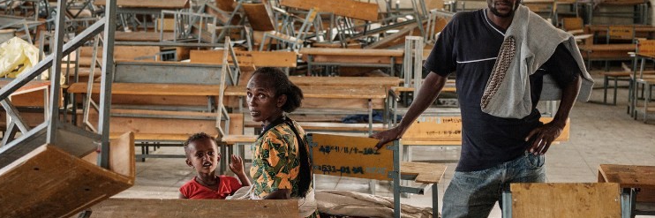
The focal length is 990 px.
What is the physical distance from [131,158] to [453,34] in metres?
1.51

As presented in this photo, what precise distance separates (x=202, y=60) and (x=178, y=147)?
1.03m

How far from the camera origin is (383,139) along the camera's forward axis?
11.4 ft

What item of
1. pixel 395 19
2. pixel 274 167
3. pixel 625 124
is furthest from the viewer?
pixel 395 19

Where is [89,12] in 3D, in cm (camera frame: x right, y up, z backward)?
(-313, 127, -1295)

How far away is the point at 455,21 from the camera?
3189mm

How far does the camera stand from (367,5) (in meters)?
10.5

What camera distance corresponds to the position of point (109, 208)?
296 cm

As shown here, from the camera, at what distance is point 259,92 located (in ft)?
10.7

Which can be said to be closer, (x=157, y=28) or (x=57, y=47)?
(x=57, y=47)

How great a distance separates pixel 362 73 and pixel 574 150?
2533 mm

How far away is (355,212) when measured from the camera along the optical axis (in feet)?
11.8

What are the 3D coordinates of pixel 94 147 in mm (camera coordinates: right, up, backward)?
(-516, -86, -2186)

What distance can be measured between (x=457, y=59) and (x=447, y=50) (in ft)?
0.19

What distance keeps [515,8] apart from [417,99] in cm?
47

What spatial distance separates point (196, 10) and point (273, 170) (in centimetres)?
883

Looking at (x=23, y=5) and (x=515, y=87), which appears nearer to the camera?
(x=515, y=87)

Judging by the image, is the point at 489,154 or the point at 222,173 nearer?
the point at 489,154

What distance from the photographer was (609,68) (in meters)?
18.7

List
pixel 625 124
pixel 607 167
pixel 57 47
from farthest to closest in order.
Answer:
pixel 625 124 > pixel 607 167 > pixel 57 47

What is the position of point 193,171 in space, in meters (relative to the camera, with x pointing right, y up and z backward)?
(-1.00, -0.47, -7.43)

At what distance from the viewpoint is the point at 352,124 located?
7041 mm

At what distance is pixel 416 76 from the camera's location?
288 inches
